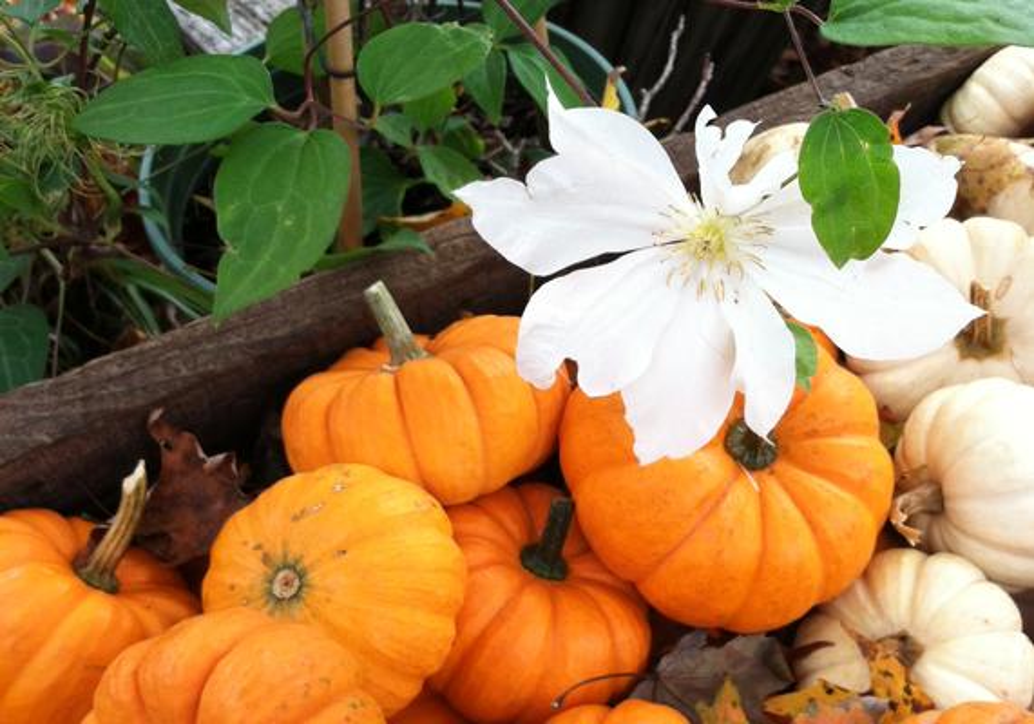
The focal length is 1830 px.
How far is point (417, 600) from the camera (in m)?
0.496
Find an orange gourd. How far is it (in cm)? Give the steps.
Location: (737, 505)
Edge pixels: (578, 520), (890, 495)
Apparent size = √((890 − 578)² + (520 − 495)²) = 313 px
Real size ≈ 9.1 cm
Depth = focal length × real size / apparent size = 1830 × 9.1 / 313 = 53.2 cm
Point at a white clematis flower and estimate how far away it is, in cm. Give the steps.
Location: (699, 274)
Edge pixels: (475, 227), (978, 310)
Apparent size = √((978 − 475)² + (310 − 227)²) = 510 px
Real size ≈ 12.6 cm
Depth = focal length × real size / apparent size = 1830 × 12.6 / 510 = 45.2 cm
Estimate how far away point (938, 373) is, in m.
0.604
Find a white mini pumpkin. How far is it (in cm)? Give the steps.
Location: (924, 628)
Edge pixels: (804, 619), (1033, 645)
Apparent size = √((1033 − 804)² + (645 − 619)²) = 230 px
Real size ≈ 6.9 cm
Depth = focal length × real size / apparent size = 1830 × 6.9 / 230 = 54.9 cm
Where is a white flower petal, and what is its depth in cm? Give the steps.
Location: (864, 299)
Edge pixels: (752, 270), (960, 328)
Apparent size = √((960 − 752)² + (328 − 270)²) = 216 px
Real size ≈ 5.3 cm
Depth = focal length × real size / apparent size = 1830 × 5.3 / 216 = 44.9 cm
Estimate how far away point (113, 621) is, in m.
0.510
